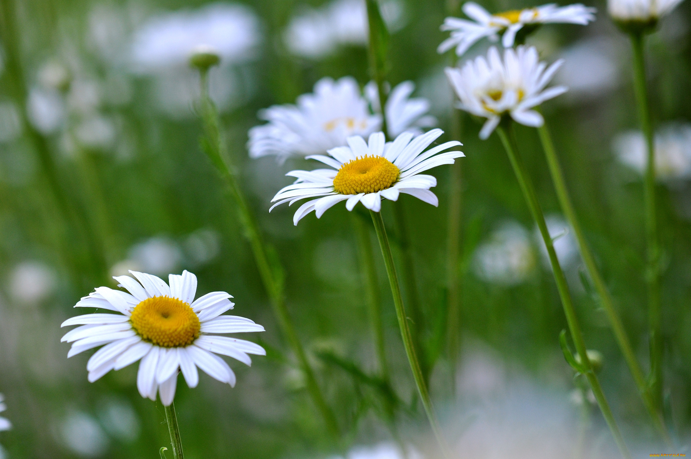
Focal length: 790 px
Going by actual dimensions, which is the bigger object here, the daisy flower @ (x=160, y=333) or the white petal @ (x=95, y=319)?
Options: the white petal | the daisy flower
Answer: the daisy flower
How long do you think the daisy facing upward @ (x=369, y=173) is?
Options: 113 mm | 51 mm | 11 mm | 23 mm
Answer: 51 mm
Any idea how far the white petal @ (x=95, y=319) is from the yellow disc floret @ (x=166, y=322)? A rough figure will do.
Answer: 17 mm.
